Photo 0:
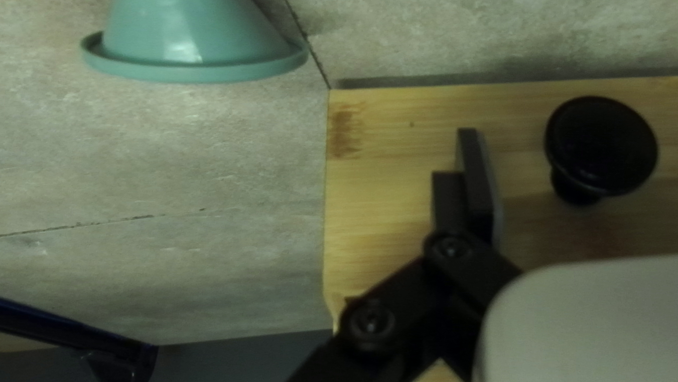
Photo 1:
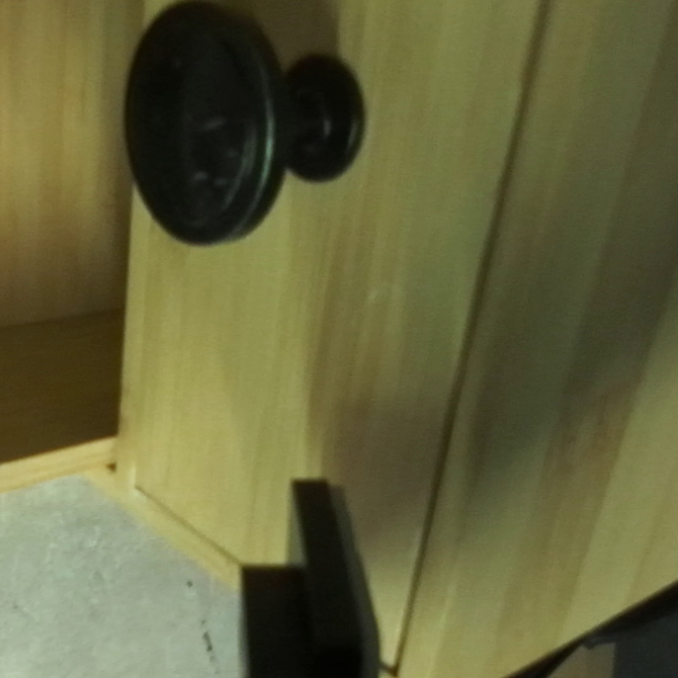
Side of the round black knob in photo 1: left.
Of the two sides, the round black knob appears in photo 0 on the right.
